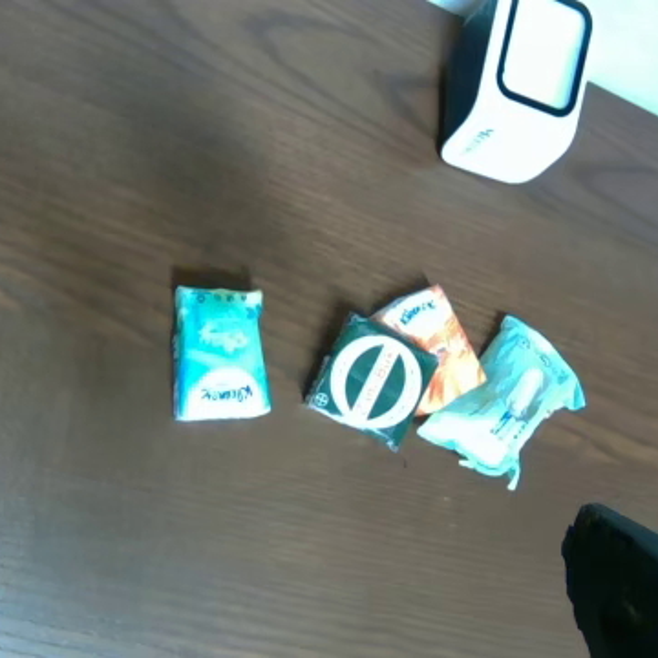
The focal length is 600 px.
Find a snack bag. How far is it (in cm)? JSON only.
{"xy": [421, 317], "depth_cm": 38.9}
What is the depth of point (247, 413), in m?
0.336
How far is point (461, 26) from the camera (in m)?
0.505
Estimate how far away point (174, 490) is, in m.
0.340
